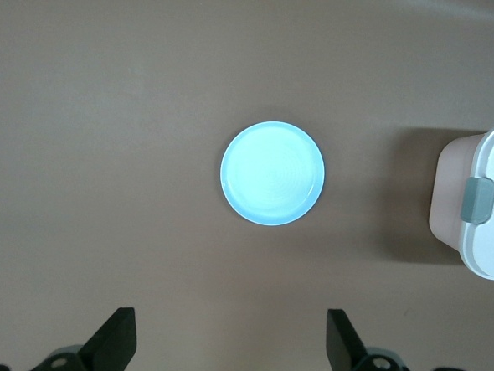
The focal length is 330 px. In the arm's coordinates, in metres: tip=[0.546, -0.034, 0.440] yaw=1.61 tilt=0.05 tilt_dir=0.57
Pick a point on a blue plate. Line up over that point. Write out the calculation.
Blue plate: pixel (271, 167)
Where the gripper would land: (239, 207)
Error right in the picture ~ 0.060 m
Error up in the picture ~ 0.072 m
Picture right, in the arm's axes = (cos(yaw), sin(yaw)) = (cos(1.61), sin(1.61)) = (-0.039, 0.999)
Picture up, in the arm's axes = (-sin(yaw), cos(yaw)) = (-0.999, -0.039)
Move = error right * picture right + error up * picture up = 0.060 * (-0.039, 0.999) + 0.072 * (-0.999, -0.039) = (-0.074, 0.057) m
New position = tip + move = (0.546, -0.034) + (-0.074, 0.057) = (0.472, 0.023) m
Length of the move = sqrt((-0.074)**2 + 0.057**2) = 0.093 m
Lined up before moving (within 0.02 m)? 0.093 >= 0.02, so no
